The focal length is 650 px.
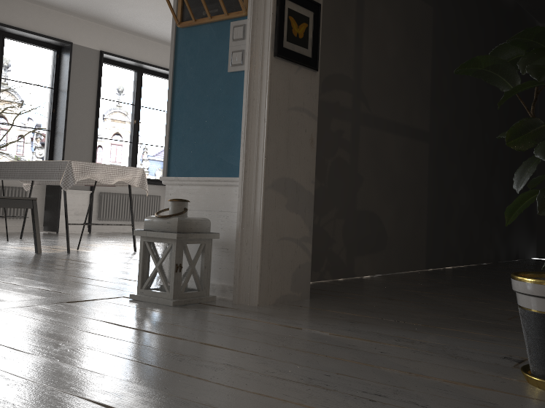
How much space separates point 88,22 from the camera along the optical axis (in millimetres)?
9084

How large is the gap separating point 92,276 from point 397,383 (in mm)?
2584

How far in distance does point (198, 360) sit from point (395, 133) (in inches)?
135

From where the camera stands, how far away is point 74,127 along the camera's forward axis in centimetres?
899

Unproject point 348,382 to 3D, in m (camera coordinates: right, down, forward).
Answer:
(0.20, 0.47, 1.75)

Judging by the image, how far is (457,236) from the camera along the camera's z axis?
236 inches

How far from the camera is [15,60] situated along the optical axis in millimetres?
41287

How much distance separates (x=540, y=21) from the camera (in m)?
7.98

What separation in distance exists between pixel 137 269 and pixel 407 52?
8.81 ft

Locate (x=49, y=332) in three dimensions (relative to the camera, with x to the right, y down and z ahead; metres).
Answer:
(-0.75, 0.43, 2.24)

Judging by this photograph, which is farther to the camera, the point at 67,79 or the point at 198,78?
the point at 67,79

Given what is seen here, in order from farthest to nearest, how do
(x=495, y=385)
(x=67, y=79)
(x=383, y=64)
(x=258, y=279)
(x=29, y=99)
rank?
(x=29, y=99) → (x=67, y=79) → (x=383, y=64) → (x=258, y=279) → (x=495, y=385)

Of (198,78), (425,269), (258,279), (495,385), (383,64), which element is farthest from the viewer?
(425,269)

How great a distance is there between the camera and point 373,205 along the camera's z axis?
186 inches

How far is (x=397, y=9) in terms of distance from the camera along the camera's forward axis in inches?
196

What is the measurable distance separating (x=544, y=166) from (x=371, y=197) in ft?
14.0

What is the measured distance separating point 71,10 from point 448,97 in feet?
17.8

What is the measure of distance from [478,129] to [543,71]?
4993 mm

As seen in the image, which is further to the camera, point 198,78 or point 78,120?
point 78,120

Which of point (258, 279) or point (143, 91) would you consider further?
point (143, 91)

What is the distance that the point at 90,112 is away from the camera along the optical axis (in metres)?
9.17

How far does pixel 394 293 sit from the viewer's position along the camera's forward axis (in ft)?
12.3

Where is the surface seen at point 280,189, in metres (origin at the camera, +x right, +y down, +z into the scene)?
(0.04, -0.07, 3.12)
